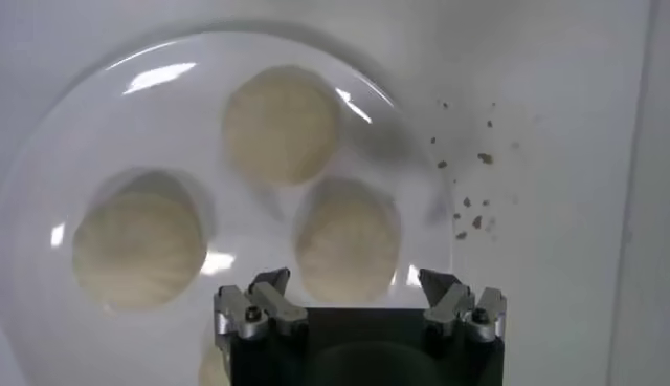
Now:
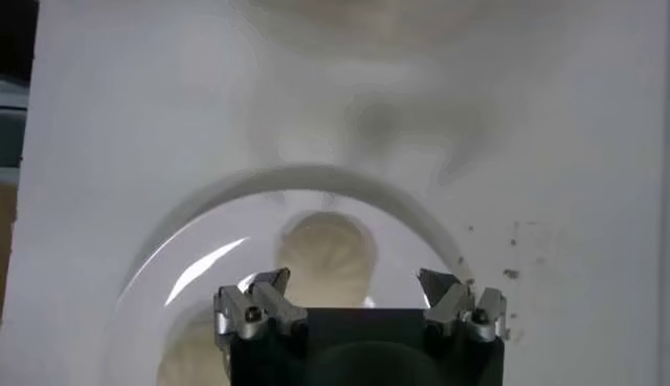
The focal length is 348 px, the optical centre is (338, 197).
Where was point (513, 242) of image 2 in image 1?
[489, 128]
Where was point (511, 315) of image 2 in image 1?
[483, 205]
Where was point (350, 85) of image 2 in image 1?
out of view
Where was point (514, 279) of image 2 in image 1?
[488, 167]
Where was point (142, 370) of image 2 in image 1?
[61, 249]
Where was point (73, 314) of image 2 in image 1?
out of view
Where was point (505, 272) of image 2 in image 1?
[479, 159]
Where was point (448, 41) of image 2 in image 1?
out of view
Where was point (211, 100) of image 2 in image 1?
out of view
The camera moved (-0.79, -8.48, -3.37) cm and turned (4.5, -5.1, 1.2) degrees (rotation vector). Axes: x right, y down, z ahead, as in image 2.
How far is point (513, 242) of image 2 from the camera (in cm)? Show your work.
In image 1: (489, 128)
Lens distortion: small
With the camera's turn undone = (489, 128) rotated by (-4.5, 5.1, -1.2) degrees = (524, 150)
Disparity in y = 150 - 242 = -92 px
Pixels from centre = 150 - 197 = -47 px
Depth = (focal length · move down - pixels from centre · move ahead) / disparity = (348 · (-8.48) - (-47) · (-3.37)) / (-92) = (-2951.04 - 158.39) / (-92) = -3109.43 / (-92) = 33.8 cm
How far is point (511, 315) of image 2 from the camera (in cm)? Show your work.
In image 1: (483, 205)
Lens distortion: small
With the camera's turn undone = (483, 205) rotated by (-4.5, 5.1, -1.2) degrees = (522, 230)
Disparity in y = 230 - 315 = -85 px
Pixels from centre = 230 - 197 = 33 px
Depth = (focal length · move down - pixels from centre · move ahead) / disparity = (348 · (-8.48) - 33 · (-3.37)) / (-85) = (-2951.04 - (-111.21)) / (-85) = -2839.83 / (-85) = 33.4 cm
